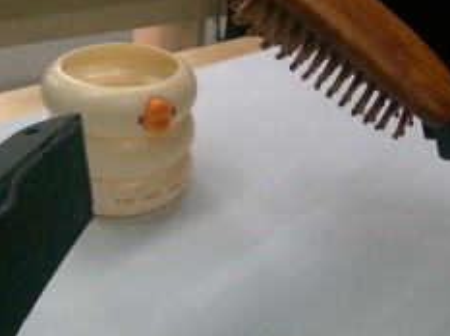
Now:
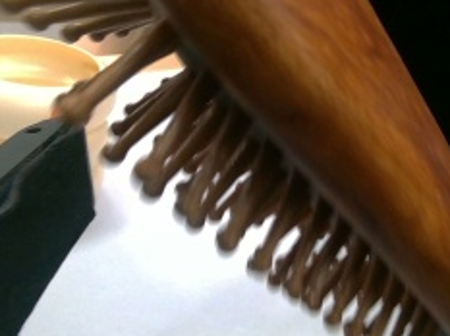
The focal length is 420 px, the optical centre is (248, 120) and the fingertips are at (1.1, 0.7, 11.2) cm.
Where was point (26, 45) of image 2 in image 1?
[111, 52]
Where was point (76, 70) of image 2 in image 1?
[156, 68]
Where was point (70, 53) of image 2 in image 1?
[149, 53]
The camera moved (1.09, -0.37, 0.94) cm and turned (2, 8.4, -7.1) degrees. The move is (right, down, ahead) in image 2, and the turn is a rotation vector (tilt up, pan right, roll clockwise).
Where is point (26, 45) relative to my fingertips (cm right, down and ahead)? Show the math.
In image 1: (111, 52)
Lens distortion: small, but the parallax is too slight for a reliable depth
Estimated depth ≈ 28.2 cm
Right of the camera ≈ -15.1 cm
Down from the camera ≈ -5.1 cm
From the fingertips = (right, down, depth) - fingertips = (-15.1, -5.1, 28.2) - (1.1, 0.7, 11.2) = (-16.2, -5.8, 17.0) cm
Would closing now pinch that exact spot? no
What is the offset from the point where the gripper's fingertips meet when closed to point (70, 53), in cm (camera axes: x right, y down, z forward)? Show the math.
In image 1: (149, 53)
Lens distortion: small
Corrected for the turn = (149, 53) rotated by (-2, -8.4, 7.1) degrees = (91, 49)
Shift in x = 91 - 70 = 21 px
Pixels from centre = 91 - 248 = -157 px
Depth = (focal length · move right - pixels from centre · move ahead) / shift = (420 · 1.09 - (-157) · 0.94) / 21 = (457.8 - (-147.58)) / 21 = 605.38 / 21 = 28.8 cm
Right of the camera ≈ -12.4 cm
Down from the camera ≈ -4.7 cm
From the fingertips = (right, down, depth) - fingertips = (-12.4, -4.7, 28.8) - (1.1, 0.7, 11.2) = (-13.5, -5.4, 17.6) cm
Would closing now pinch that exact spot? no
